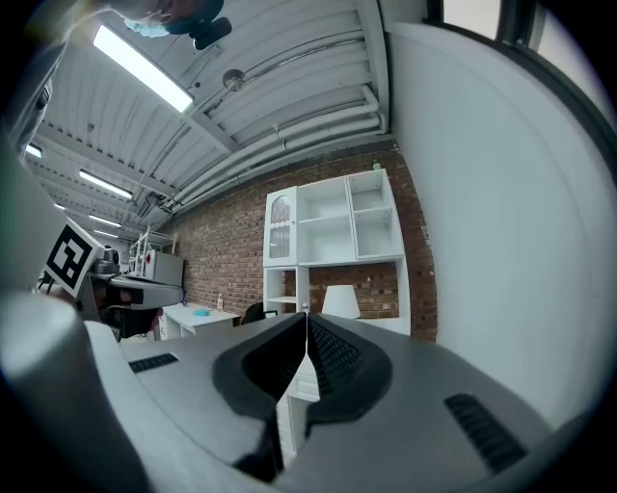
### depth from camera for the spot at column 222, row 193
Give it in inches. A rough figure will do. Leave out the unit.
82

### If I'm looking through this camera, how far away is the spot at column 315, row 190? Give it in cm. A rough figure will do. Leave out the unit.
117

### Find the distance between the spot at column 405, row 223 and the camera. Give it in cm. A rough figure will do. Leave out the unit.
107

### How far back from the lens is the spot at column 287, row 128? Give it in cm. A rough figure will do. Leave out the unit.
117

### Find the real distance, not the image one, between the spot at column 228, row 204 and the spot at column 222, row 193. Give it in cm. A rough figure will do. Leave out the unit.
37

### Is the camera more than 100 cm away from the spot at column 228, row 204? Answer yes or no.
Yes.

